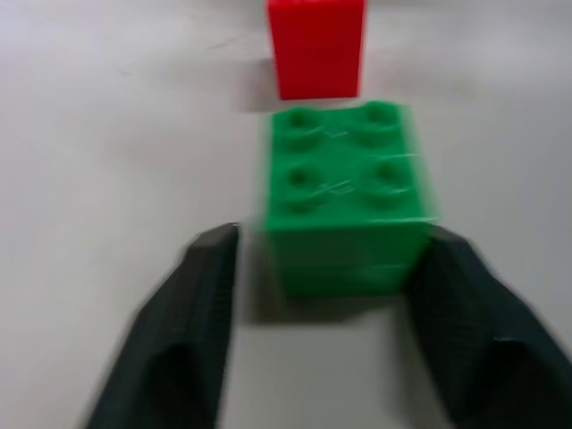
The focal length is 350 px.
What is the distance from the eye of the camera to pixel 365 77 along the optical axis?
0.140 metres

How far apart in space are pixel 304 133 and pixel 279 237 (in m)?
0.026

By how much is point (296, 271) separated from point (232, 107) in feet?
0.262

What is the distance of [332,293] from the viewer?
0.090 meters

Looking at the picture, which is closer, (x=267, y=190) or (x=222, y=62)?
(x=267, y=190)

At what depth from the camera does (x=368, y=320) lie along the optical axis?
8.8cm

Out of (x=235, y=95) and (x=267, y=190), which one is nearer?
(x=267, y=190)

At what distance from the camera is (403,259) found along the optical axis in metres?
0.080

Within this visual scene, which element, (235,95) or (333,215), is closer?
(333,215)

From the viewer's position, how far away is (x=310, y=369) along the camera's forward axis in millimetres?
83

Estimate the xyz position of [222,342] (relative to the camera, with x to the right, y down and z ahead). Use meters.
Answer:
(-0.014, 0.028, 0.077)

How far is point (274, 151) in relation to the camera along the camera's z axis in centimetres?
8.3

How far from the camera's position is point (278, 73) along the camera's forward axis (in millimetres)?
125

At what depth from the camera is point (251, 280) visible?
0.094 m

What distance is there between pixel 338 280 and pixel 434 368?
0.028m

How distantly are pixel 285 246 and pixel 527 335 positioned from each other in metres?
0.048

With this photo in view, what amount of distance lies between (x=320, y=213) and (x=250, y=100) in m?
0.081

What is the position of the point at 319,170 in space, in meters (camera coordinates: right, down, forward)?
(0.007, -0.010, 0.077)

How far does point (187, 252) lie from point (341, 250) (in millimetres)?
35

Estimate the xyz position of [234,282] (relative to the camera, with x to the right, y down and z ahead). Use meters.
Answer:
(-0.013, 0.017, 0.090)

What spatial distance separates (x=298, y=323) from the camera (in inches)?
3.48
